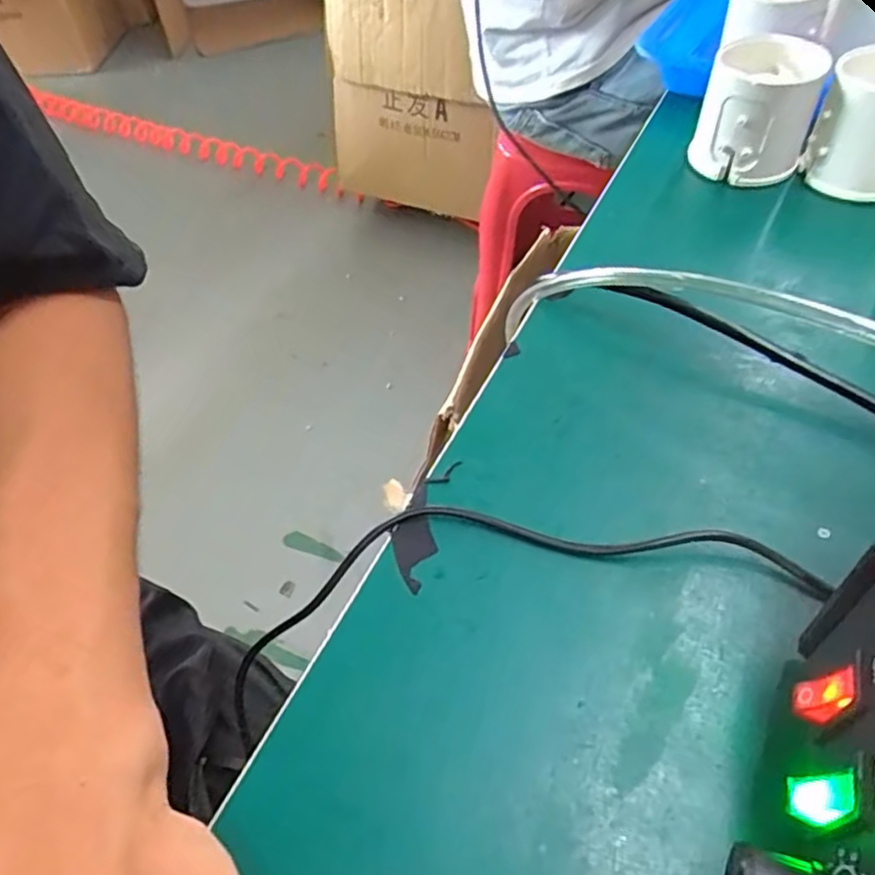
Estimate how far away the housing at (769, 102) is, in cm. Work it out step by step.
Endpoints: (781, 35), (735, 187)
Real size ≈ 8.2 cm
Apparent size = √((781 - 735)² + (187 - 35)²) = 159 px
Focal length ≈ 680 px
Depth = focal length · real size / apparent size = 680 · 8.2 / 159 = 35.1 cm
